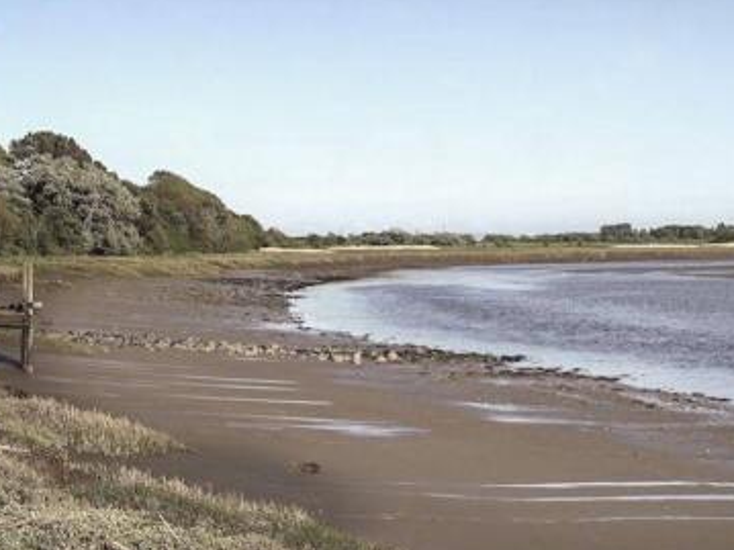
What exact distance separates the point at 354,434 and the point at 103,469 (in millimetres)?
5636

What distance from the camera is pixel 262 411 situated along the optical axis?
2066cm

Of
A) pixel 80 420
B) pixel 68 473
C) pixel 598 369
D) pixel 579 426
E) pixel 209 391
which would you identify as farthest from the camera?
pixel 598 369

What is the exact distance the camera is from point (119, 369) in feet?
88.7

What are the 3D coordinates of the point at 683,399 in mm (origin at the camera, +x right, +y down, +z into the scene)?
(6710, 2646, 23587)

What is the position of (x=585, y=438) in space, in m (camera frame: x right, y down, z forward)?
(3.57, 2.67, 18.30)

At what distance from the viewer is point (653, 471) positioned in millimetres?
15416

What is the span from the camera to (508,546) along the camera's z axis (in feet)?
36.8

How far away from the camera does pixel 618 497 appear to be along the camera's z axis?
13565 millimetres

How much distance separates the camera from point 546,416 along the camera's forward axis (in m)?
21.1

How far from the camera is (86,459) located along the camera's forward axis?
14.7m

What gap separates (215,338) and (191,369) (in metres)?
9.55

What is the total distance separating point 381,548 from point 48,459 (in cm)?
512

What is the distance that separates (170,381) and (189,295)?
3738 cm

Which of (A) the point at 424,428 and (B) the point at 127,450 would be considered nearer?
(B) the point at 127,450

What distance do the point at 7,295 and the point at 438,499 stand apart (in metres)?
38.8

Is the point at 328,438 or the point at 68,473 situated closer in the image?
the point at 68,473

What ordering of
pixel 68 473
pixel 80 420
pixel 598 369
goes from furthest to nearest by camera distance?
pixel 598 369, pixel 80 420, pixel 68 473

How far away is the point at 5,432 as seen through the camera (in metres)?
15.0

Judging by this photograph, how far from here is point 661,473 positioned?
50.1 feet

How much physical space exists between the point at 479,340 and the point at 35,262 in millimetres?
43012

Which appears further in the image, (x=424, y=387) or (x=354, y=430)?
(x=424, y=387)

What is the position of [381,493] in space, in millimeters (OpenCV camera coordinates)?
(179, 2635, 13680)
